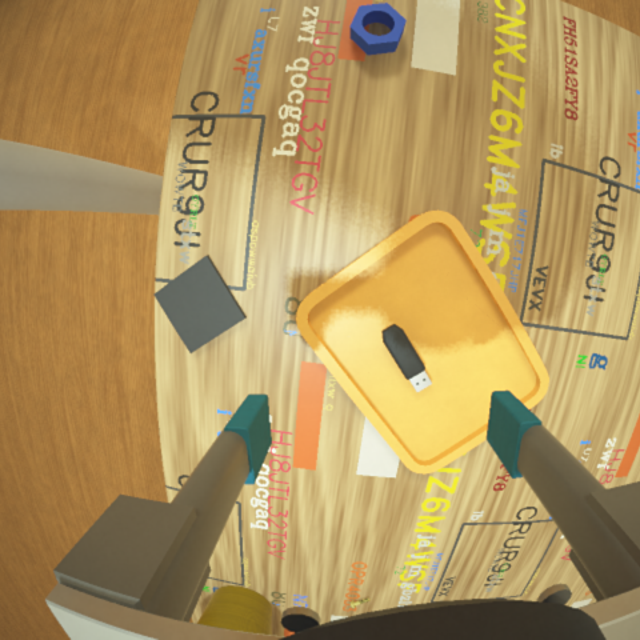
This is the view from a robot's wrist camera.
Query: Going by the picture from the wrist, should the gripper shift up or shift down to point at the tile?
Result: up
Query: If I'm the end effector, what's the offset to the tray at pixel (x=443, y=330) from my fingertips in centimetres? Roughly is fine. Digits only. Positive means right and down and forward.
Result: (+5, -1, +11)
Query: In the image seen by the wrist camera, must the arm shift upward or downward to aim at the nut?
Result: up
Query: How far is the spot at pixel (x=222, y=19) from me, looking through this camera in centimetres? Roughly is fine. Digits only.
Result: 21
